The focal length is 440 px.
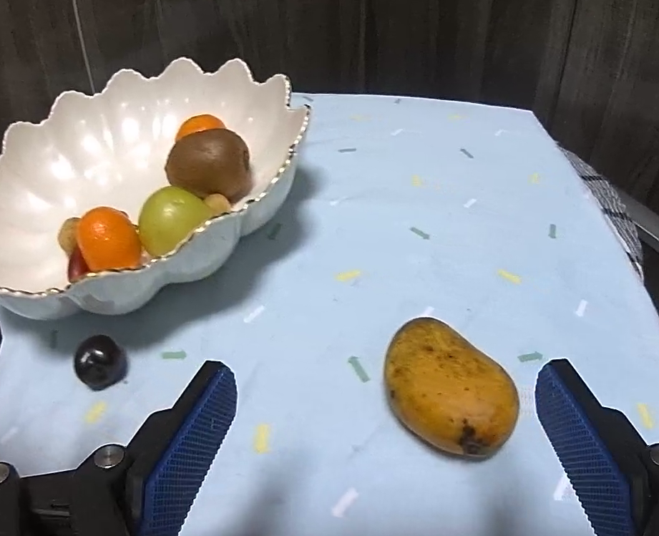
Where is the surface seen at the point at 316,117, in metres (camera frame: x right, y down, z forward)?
(-0.015, -0.146, 0.416)

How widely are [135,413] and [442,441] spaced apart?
15.2 centimetres

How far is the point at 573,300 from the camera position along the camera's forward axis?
0.234 metres

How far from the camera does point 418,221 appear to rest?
0.980ft

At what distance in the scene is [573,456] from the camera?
81 millimetres

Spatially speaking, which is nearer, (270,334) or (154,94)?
(270,334)

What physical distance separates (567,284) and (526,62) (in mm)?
310

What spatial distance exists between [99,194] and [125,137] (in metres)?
0.067

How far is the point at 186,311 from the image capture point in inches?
10.04

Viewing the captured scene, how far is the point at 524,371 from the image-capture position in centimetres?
20.6

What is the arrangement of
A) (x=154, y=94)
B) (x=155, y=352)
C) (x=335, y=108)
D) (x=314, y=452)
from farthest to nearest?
(x=335, y=108) > (x=154, y=94) > (x=155, y=352) > (x=314, y=452)

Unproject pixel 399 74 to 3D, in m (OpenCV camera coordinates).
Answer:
(0.104, -0.301, 0.634)

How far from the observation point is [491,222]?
291 mm

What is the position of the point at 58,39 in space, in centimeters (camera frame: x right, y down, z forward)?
(-36.4, -28.4, 43.7)

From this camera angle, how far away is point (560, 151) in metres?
0.341

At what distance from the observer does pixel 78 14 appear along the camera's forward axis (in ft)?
1.421

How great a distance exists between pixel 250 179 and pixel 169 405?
17.7cm

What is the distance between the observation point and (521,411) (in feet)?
0.627

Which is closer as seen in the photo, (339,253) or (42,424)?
(42,424)

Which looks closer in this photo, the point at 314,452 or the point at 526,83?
the point at 314,452

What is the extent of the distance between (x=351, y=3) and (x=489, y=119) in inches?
14.89

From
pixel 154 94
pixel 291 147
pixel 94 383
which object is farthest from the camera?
pixel 154 94
